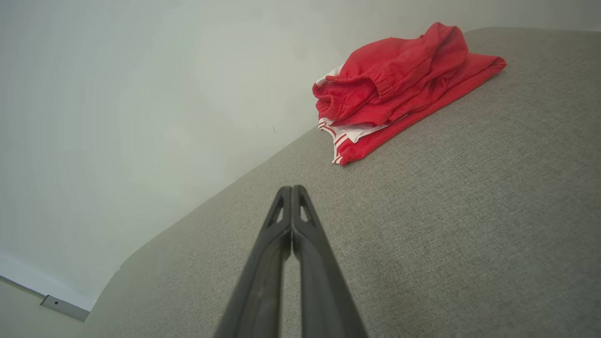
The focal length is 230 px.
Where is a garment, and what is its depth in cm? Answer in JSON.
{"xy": [399, 85], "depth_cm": 24.4}
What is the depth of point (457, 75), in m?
0.249
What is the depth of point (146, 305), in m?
0.327
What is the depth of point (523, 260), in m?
0.132
